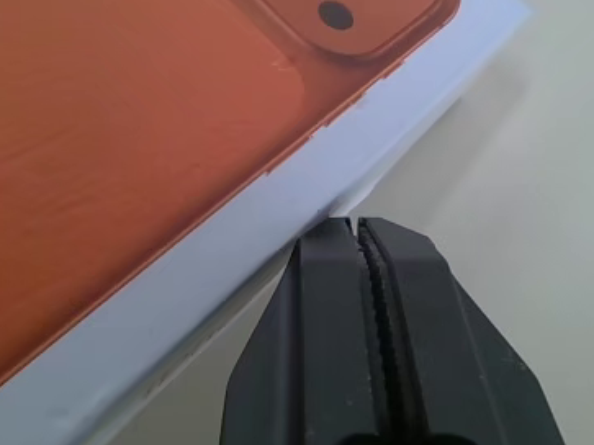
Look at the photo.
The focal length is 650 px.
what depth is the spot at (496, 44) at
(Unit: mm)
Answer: 117 millimeters
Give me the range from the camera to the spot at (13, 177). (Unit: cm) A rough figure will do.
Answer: 8 centimeters
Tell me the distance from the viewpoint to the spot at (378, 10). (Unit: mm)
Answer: 111 millimeters
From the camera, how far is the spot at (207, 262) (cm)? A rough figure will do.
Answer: 9 centimeters
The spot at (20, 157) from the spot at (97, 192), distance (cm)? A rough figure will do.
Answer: 1 centimeter
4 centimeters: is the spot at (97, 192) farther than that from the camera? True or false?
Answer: true
